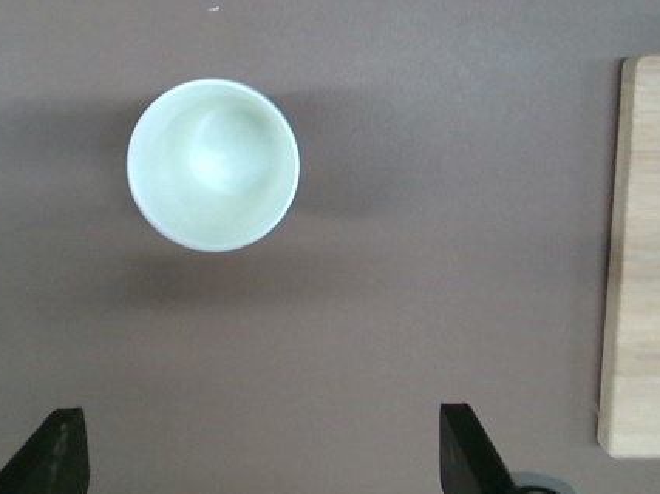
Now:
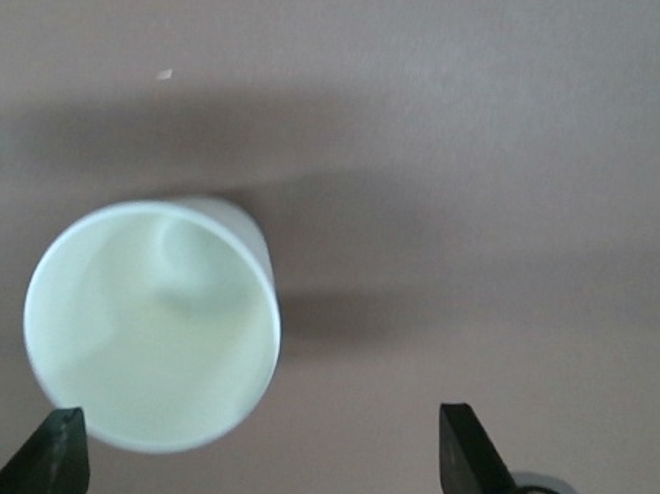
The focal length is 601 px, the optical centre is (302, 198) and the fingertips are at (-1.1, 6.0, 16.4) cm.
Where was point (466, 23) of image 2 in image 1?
out of view
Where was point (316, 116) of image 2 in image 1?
[325, 46]
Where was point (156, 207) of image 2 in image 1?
[223, 83]
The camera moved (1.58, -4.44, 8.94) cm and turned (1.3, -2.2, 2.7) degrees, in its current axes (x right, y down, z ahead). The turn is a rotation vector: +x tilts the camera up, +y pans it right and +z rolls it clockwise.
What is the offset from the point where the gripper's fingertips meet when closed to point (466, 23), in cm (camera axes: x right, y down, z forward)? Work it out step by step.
Match in image 1: out of view, so can't triangulate
Estimated depth ≈ 23.6 cm
Right of the camera = (x - centre x) · depth / focal length = (466 - 302) · 23.6 / 601 = 6.4 cm
Down from the camera = (y - centre y) · depth / focal length = (23 - 198) · 23.6 / 601 = -6.9 cm
Offset = (right, down, depth) - fingertips = (6.4, -6.9, 23.6) - (-1.1, 6.0, 16.4) = (7.5, -12.9, 7.2) cm
Between the fingers? no
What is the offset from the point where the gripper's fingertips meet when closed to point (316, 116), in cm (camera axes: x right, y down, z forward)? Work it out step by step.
Match in image 1: (325, 46)
Lens distortion: small
Corrected for the turn = (325, 46) rotated by (-1.3, 2.2, -2.7) degrees = (341, 59)
Shift in y = 59 - 116 = -57 px
Pixels from centre = 59 - 198 = -139 px
Depth = (focal length · move down - pixels from centre · move ahead) / shift = (601 · (-4.44) - (-139) · 8.94) / (-57) = (-2668.44 - (-1242.66)) / (-57) = -1425.78 / (-57) = 25.0 cm
Right of the camera = (x - centre x) · depth / focal length = (316 - 302) · 25.0 / 601 = 0.6 cm
Down from the camera = (y - centre y) · depth / focal length = (116 - 198) · 25.0 / 601 = -3.4 cm
Offset = (right, down, depth) - fingertips = (0.6, -3.4, 25.0) - (-1.1, 6.0, 16.4) = (1.7, -9.4, 8.6) cm
Between the fingers? no
